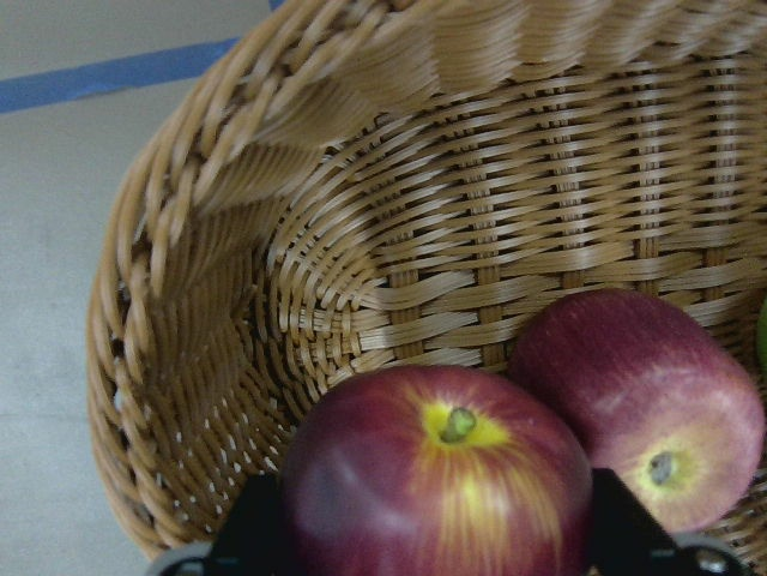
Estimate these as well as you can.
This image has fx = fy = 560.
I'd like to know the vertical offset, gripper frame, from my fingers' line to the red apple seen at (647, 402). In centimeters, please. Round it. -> 2 cm up.
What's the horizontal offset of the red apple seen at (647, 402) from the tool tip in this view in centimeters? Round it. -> 7 cm to the right.
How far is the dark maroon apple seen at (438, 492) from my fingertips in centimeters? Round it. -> 5 cm.
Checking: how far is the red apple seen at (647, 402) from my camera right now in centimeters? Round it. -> 16 cm.
